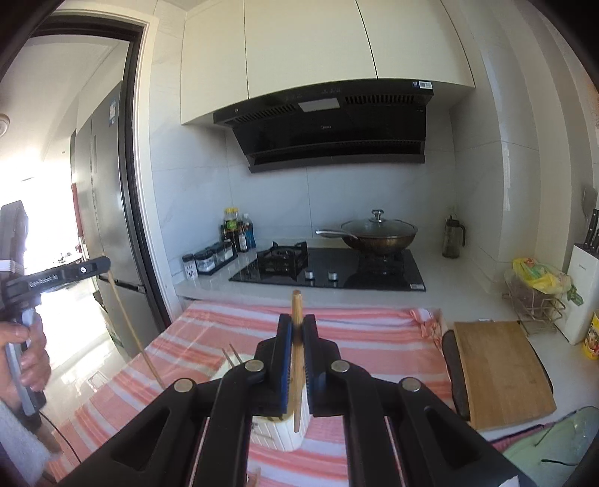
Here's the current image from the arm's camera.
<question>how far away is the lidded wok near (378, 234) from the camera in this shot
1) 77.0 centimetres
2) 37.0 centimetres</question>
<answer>1</answer>
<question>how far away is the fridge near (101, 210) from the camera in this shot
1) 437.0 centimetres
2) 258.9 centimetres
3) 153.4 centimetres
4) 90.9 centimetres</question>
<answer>4</answer>
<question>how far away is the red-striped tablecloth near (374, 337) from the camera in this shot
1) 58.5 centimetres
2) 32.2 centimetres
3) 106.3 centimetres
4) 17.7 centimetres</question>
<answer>1</answer>
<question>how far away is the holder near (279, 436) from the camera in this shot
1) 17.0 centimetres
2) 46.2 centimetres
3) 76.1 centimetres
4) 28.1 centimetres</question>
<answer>4</answer>
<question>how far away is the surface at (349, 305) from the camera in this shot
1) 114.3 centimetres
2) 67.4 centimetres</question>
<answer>2</answer>
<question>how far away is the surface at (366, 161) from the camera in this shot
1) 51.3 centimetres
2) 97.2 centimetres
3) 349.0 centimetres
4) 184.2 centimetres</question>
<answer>2</answer>
